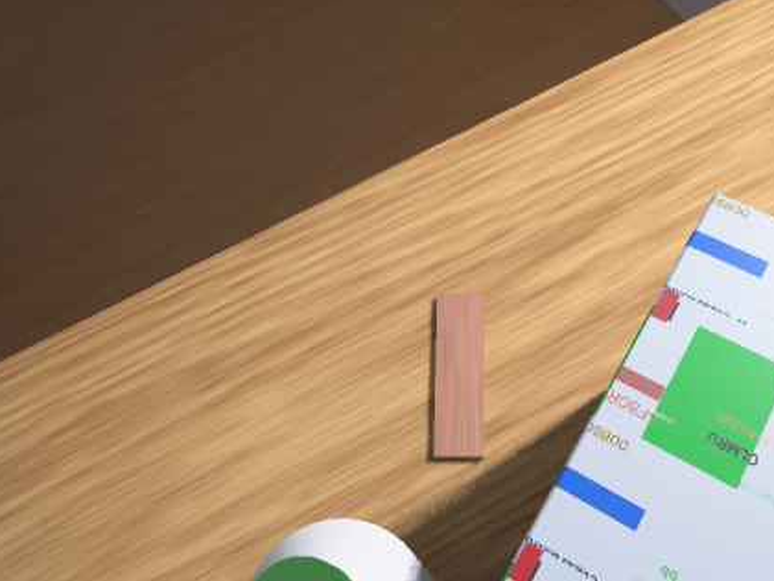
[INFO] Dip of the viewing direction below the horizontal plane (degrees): 62
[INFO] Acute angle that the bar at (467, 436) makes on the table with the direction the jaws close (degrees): 89
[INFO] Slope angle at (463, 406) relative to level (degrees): 0
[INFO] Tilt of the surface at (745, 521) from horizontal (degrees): 0
